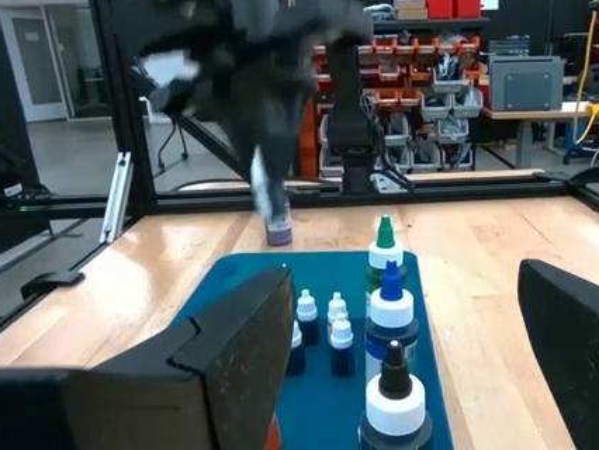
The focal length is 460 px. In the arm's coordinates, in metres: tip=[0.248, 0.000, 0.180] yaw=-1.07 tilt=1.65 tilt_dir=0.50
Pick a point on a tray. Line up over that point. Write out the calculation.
Tray: pixel (321, 408)
Going straight down, the gripper lands: below the picture
Offset right in the picture ≈ -0.052 m
Offset up in the picture ≈ 0.179 m
Picture right, in the arm's axes = (cos(yaw), sin(yaw)) = (cos(-1.07), sin(-1.07)) = (0.480, -0.877)
Picture up, in the arm's axes = (-sin(yaw), cos(yaw)) = (0.877, 0.480)
Move = offset right × picture right + offset up × picture up = -0.052 × (0.480, -0.877) + 0.179 × (0.877, 0.480) = (0.132, 0.132) m
Goal = tip + move = (0.248, 0.000) + (0.132, 0.132) = (0.380, 0.132) m
Distance to move = √(0.132² + 0.132²) = 0.187 m
Lined up before moving (within 0.02 m)? 0.187 ≥ 0.02, so no
